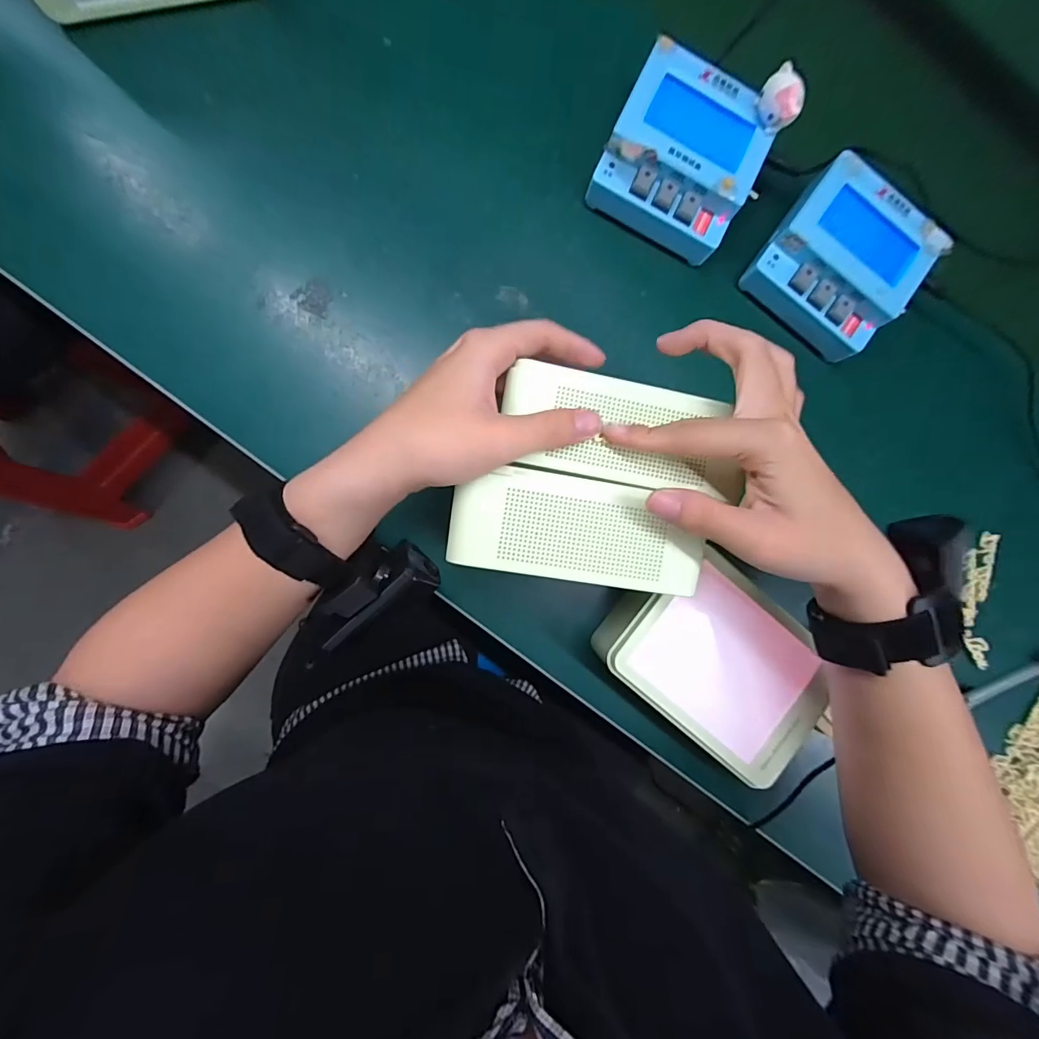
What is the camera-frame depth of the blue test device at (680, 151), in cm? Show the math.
Edge pixels: (729, 74), (638, 235)
Actual size parallel to the image plane ≈ 13.1 cm
Size in the image = √((729 − 638)² + (235 − 74)²) = 185 px
Focal length ≈ 470 px
Distance from the camera = focal length × actual size ÷ size in the image = 470 × 13.1 ÷ 185 = 33.3 cm
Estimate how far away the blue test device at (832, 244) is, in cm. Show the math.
Edge pixels: (900, 192), (787, 328)
Actual size parallel to the image plane ≈ 13.0 cm
Size in the image = √((900 − 787)² + (328 − 192)²) = 177 px
Distance from the camera = focal length × actual size ÷ size in the image = 470 × 13.0 ÷ 177 = 34.5 cm
